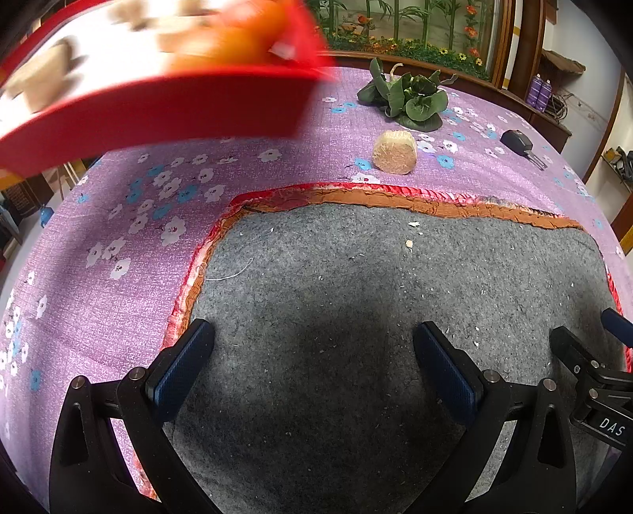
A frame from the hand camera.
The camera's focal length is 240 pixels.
range to the purple flowered cloth @ (119, 222): 0.172 m.
point (410, 69)/the tan straw-coloured roll @ (395, 151) closer to camera: The tan straw-coloured roll @ (395, 151).
the grey felt mat @ (376, 285) distance from viewpoint: 0.126 m.
sensor-to-point (226, 308) distance: 0.118 m.
